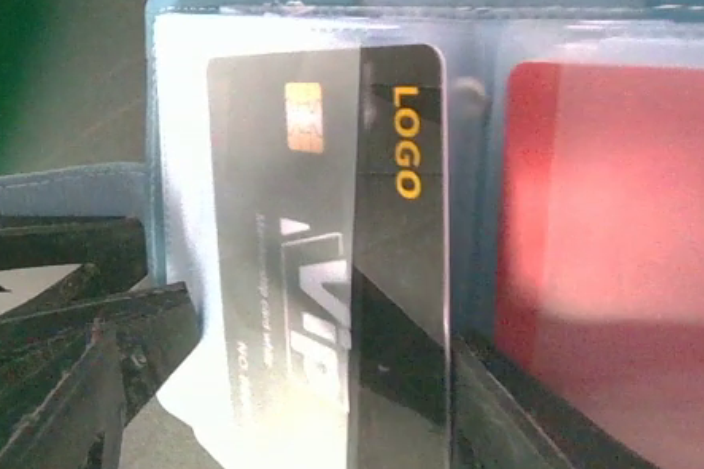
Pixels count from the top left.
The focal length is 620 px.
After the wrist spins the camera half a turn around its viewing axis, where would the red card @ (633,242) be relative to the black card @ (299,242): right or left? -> Left.
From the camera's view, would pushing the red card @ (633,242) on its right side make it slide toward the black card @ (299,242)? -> Yes.
